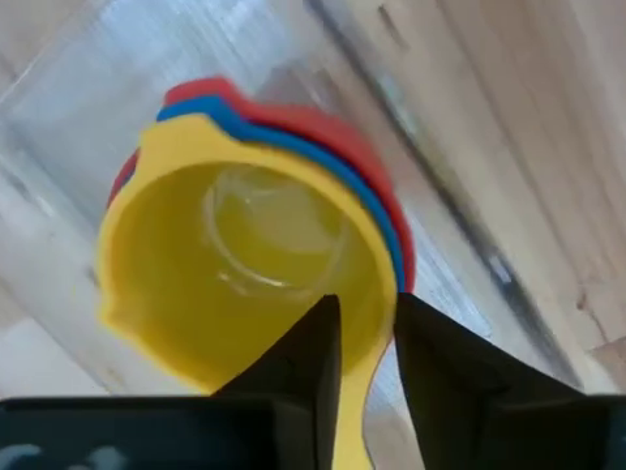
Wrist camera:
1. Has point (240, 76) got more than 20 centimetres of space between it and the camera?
no
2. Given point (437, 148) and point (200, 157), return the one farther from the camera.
point (437, 148)
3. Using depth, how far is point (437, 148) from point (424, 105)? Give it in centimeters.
1.6 centimetres
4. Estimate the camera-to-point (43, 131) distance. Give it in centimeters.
17.1 centimetres
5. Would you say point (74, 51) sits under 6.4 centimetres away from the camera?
no
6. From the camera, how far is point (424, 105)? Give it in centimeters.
14.7 centimetres
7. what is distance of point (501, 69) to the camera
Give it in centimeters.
13.9 centimetres
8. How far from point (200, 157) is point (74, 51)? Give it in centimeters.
10.3 centimetres
